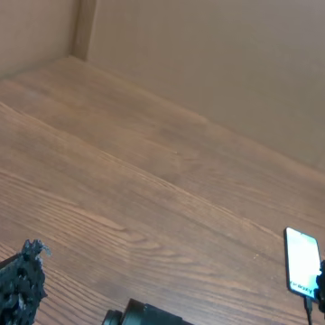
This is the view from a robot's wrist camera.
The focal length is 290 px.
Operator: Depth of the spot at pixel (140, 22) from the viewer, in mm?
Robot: The depth is 864 millimeters.
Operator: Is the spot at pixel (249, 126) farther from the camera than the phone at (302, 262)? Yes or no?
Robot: yes
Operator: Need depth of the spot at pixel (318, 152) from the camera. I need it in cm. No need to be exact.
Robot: Maybe 87 centimeters.
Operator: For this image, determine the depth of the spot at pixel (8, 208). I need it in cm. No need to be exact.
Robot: Estimated at 48 centimeters.
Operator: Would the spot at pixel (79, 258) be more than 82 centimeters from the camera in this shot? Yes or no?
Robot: no
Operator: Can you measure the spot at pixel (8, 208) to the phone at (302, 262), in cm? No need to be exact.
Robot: Roughly 54 centimeters in a straight line.
